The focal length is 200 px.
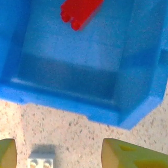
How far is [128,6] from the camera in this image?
256mm

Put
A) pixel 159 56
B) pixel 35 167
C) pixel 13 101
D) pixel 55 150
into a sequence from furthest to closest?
pixel 55 150
pixel 35 167
pixel 13 101
pixel 159 56

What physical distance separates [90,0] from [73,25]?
0.03 meters

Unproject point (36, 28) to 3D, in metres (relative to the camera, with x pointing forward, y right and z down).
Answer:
(0.253, -0.061, -0.071)

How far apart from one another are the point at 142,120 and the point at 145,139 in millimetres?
24

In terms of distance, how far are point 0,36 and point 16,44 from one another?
50 mm

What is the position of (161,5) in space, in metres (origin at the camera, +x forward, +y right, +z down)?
(0.161, 0.059, -0.060)

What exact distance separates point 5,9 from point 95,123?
0.17 m

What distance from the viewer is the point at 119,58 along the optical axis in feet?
0.85

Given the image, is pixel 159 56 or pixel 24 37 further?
pixel 24 37

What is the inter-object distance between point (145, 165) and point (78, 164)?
203 mm

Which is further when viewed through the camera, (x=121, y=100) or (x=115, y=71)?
(x=115, y=71)

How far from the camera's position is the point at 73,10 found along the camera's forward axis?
222 millimetres

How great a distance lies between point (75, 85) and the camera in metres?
0.26

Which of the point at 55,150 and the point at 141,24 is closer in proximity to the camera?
the point at 141,24

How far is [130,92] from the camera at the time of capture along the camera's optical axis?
7.55 inches

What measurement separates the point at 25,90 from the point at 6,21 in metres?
0.07

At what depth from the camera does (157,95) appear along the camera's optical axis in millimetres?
150

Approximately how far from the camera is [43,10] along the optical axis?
252 millimetres

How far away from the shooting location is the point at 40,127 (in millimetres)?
260

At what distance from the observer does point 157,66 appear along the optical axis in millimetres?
149

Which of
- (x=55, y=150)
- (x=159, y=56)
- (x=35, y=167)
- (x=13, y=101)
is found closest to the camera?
(x=159, y=56)

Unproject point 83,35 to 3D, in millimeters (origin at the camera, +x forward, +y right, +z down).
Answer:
(255, -1, -61)
